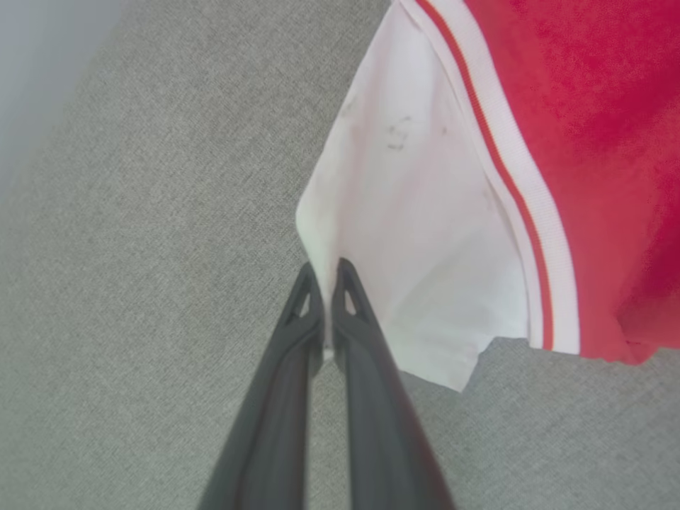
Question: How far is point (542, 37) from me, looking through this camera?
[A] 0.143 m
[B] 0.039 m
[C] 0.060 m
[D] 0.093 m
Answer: [A]

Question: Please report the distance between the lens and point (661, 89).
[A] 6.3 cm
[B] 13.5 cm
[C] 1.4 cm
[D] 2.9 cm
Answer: [B]

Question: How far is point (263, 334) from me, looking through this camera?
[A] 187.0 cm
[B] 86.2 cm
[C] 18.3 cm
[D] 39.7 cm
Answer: [C]

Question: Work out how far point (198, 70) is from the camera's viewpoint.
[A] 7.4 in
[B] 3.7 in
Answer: [A]

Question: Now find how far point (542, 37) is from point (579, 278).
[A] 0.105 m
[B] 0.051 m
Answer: [A]

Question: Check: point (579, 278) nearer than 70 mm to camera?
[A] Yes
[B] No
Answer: [B]

